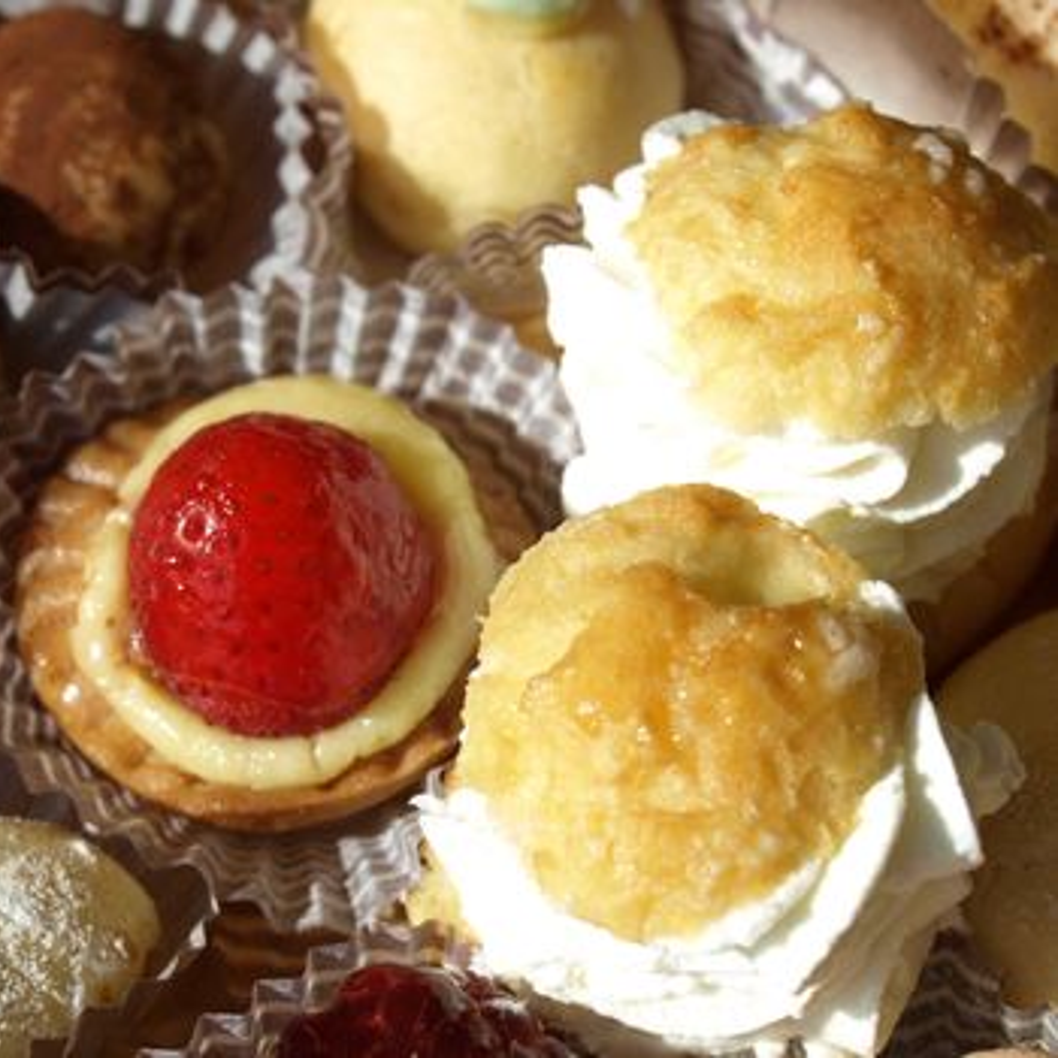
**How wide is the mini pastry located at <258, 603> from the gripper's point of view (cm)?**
4.4 centimeters.

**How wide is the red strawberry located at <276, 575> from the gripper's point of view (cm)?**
2.7 centimeters.

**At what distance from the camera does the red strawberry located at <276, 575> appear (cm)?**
24.8 centimeters.

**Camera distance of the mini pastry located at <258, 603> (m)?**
0.249 meters.

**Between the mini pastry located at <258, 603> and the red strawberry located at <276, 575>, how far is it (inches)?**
0.1 inches.

